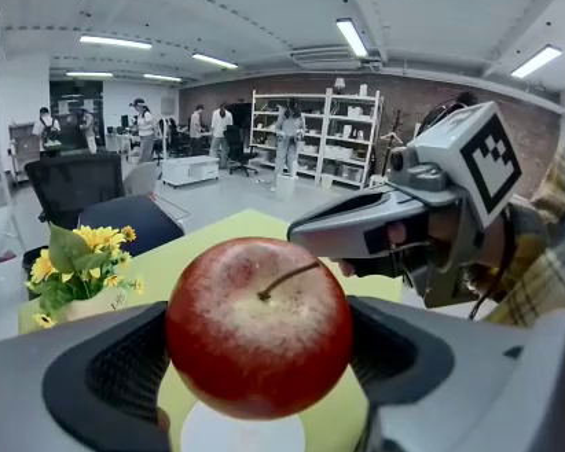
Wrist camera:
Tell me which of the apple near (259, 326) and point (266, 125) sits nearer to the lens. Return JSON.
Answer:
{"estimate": "apple near (259, 326)"}
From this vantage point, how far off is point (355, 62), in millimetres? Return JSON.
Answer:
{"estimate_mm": 3272}
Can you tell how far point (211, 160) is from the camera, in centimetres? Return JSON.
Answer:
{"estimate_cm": 350.0}
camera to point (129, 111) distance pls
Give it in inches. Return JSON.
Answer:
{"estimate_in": 165.6}
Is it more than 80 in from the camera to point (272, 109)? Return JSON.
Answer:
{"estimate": true}
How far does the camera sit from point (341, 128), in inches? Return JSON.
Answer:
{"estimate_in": 161.0}
